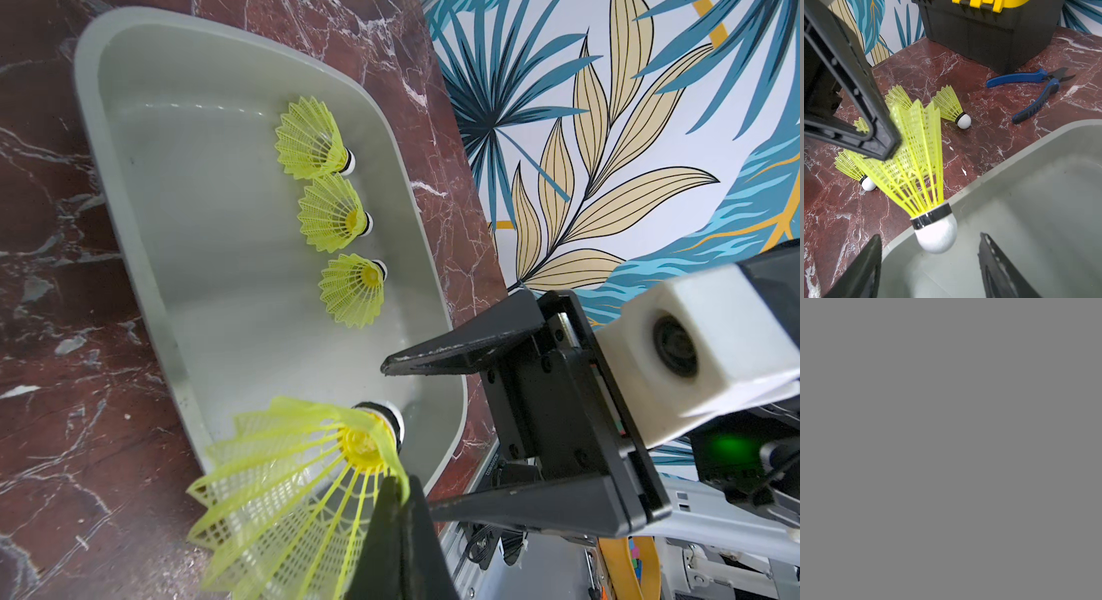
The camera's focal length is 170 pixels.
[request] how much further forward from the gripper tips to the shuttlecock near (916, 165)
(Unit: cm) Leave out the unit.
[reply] 2.0
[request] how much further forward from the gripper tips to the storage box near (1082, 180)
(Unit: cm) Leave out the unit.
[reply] 11.9
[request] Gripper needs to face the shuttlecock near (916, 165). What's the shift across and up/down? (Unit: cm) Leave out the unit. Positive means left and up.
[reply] 0.8, 3.5
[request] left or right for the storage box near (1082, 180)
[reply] right
